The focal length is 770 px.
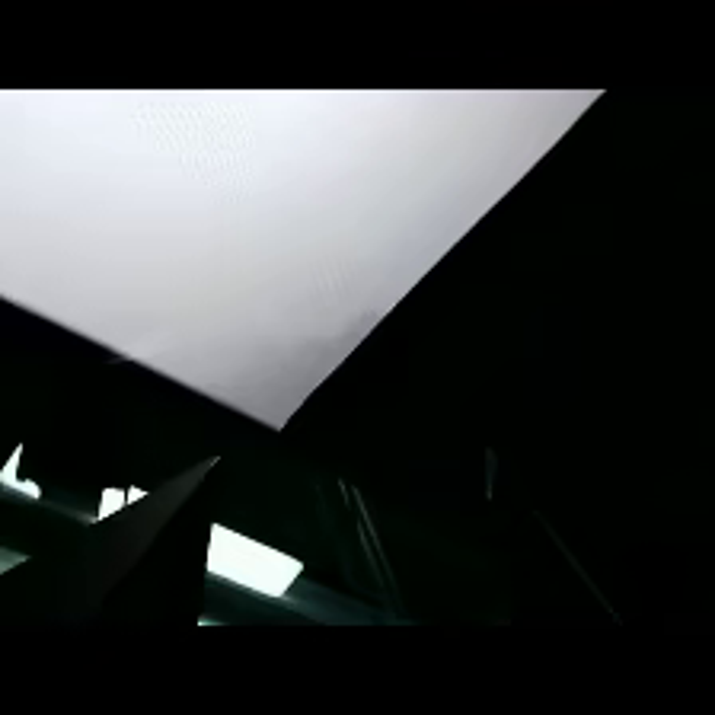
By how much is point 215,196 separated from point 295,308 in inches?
1.31

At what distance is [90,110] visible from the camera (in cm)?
16.2

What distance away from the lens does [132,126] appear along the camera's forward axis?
16.5 cm

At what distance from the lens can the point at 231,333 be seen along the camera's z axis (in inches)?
7.43

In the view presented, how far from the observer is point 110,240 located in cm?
17.4

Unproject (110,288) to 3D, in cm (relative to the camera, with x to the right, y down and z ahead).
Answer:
(-5.2, -1.9, 17.8)

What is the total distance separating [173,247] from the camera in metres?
0.177

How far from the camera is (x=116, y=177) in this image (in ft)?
0.552

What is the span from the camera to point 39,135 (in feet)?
0.531

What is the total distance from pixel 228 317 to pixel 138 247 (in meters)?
0.027

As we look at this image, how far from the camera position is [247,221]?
0.585 ft

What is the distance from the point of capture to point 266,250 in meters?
0.182

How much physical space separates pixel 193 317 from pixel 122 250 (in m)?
0.023

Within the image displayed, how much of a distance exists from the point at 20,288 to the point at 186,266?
37 mm

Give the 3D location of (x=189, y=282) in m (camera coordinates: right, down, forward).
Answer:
(-0.034, -0.021, 0.181)

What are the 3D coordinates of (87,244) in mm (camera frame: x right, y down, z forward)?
(-56, -28, 173)

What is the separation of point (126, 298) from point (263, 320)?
0.033 metres

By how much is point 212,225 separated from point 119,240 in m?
0.021
